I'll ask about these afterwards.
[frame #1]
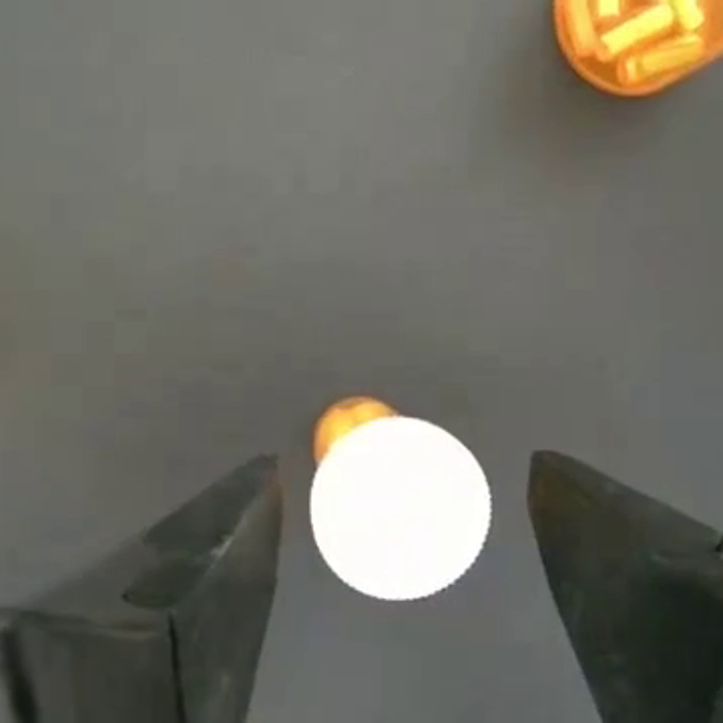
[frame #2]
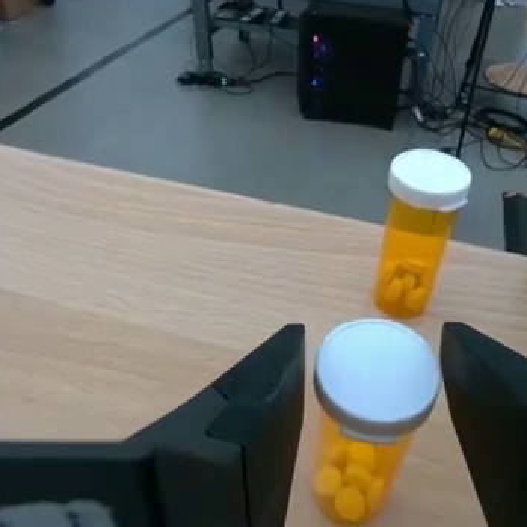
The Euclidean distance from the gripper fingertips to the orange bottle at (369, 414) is 26 mm.
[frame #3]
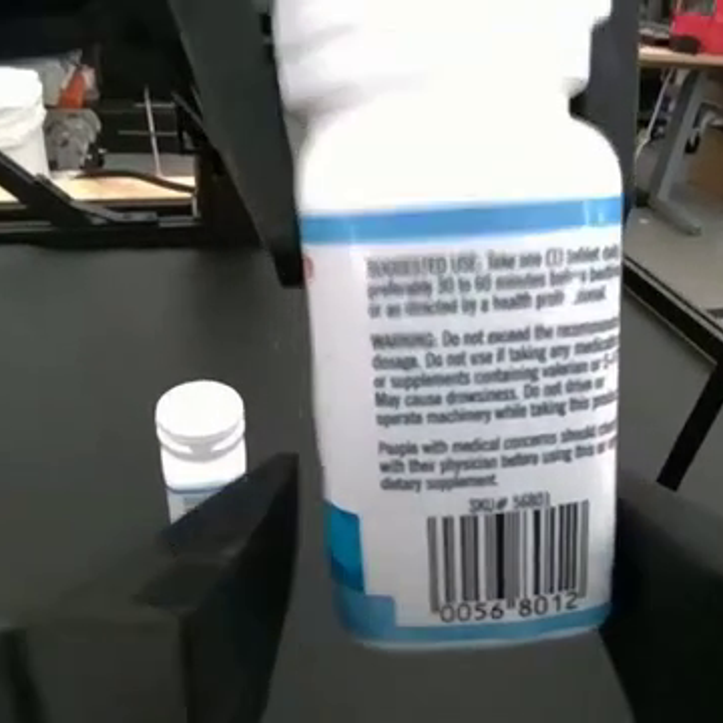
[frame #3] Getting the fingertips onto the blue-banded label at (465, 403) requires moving 1 mm right, 24 mm up and 25 mm back.
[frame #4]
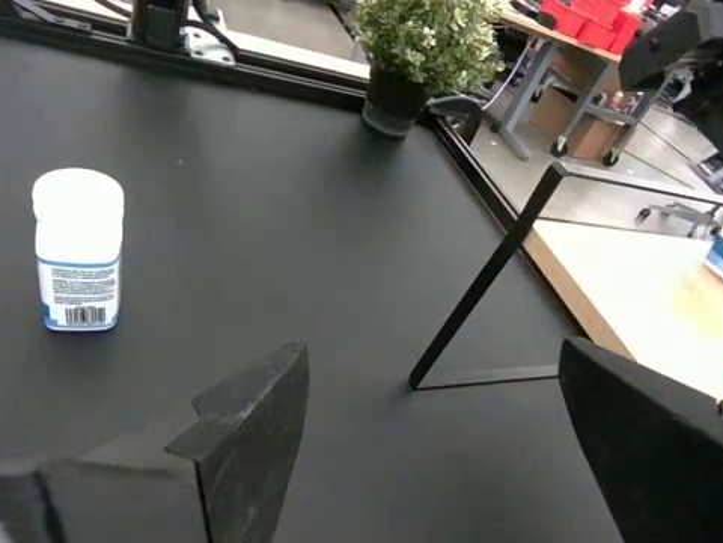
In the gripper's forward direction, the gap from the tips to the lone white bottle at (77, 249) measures 136 mm.
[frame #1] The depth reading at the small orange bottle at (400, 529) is 92 mm.
